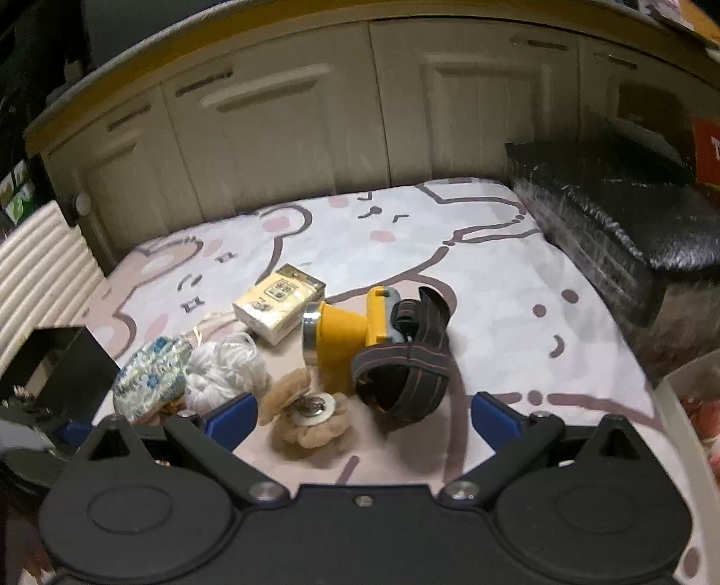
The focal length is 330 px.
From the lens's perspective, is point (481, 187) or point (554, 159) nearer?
point (554, 159)

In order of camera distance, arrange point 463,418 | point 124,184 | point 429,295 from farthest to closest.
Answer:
1. point 124,184
2. point 429,295
3. point 463,418

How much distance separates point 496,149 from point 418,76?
178 millimetres

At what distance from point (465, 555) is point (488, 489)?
1.8cm

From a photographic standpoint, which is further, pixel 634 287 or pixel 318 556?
pixel 634 287

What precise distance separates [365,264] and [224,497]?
0.33 m

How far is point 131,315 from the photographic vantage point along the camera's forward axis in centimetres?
37.2

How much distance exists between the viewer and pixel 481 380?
0.764ft

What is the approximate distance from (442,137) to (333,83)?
0.19 meters

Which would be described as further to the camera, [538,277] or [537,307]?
[538,277]

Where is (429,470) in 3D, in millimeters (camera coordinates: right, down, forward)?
(38, 99, 188)

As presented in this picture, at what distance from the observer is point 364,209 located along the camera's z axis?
0.48m

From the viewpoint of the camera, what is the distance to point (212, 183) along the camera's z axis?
52.0 cm

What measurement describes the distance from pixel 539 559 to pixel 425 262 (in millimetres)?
335

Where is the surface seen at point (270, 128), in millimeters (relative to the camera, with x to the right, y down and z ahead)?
(-157, -293, 464)

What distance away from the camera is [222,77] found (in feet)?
1.29

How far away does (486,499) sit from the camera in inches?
2.08

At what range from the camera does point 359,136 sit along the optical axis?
480 millimetres

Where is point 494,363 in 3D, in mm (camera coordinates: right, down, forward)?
(98, 40, 242)

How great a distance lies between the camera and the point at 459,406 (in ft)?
0.72

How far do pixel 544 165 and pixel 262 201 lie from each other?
1.505 feet

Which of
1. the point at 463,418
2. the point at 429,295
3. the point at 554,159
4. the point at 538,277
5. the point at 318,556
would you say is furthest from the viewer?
the point at 554,159

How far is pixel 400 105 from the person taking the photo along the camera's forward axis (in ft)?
1.46
